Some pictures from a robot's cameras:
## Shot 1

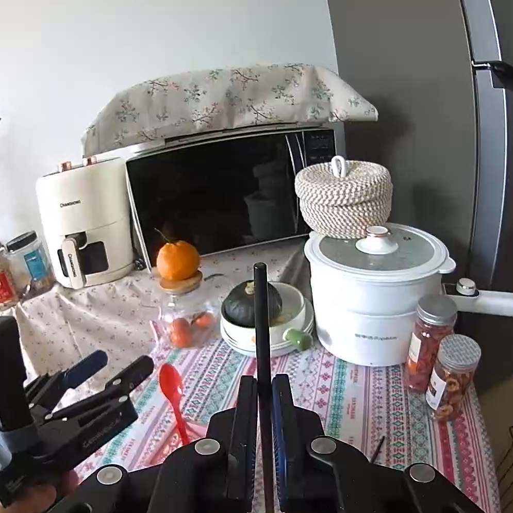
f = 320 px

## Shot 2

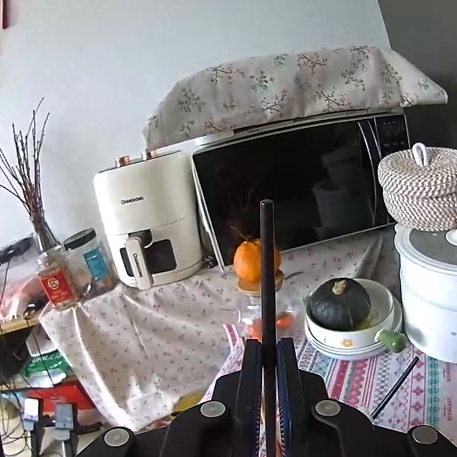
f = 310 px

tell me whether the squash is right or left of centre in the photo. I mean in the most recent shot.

right

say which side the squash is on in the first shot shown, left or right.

left

